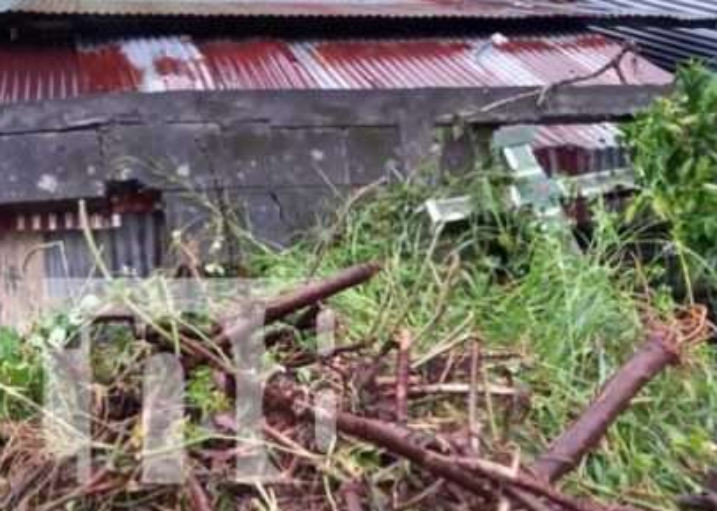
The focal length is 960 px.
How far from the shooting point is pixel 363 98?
380cm

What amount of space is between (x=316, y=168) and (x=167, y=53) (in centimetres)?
195

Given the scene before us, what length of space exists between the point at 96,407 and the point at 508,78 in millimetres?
3603

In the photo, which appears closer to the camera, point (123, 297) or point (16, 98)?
point (123, 297)

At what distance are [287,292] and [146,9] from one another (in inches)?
141

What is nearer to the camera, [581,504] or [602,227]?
[581,504]

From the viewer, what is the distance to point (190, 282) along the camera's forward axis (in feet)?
8.82

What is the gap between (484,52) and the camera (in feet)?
18.6

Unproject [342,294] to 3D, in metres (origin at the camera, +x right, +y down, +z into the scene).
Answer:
(-0.05, 0.11, 2.68)

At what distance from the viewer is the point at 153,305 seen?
2.38 metres

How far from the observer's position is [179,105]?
3625 mm

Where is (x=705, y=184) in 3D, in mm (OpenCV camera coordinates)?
(1165, -240, 3284)

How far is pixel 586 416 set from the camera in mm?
1994

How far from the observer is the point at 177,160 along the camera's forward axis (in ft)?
11.6

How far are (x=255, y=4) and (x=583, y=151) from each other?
258 cm

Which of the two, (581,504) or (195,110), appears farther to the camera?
(195,110)

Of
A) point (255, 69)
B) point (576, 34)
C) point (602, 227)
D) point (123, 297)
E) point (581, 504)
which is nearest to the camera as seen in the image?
point (581, 504)

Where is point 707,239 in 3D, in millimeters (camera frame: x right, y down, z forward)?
(1187, -57, 3343)

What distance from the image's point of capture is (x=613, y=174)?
12.5 feet

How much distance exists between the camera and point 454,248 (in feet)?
10.8

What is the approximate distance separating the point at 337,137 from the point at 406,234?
67cm

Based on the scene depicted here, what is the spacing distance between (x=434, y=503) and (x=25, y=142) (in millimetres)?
2271

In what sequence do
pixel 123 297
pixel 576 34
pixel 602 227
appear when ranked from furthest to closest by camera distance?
pixel 576 34 → pixel 602 227 → pixel 123 297
